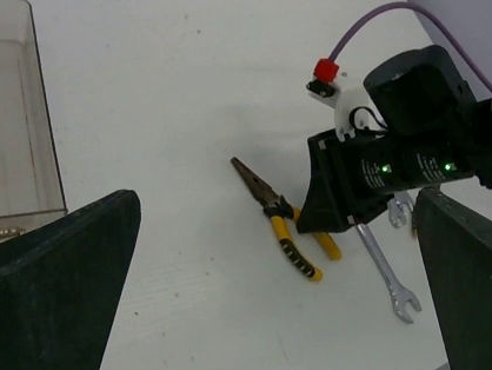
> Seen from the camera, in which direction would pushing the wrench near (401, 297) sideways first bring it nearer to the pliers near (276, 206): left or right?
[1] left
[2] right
[1]
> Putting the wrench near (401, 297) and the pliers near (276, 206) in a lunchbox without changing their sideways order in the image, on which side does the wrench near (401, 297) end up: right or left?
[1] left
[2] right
[2]
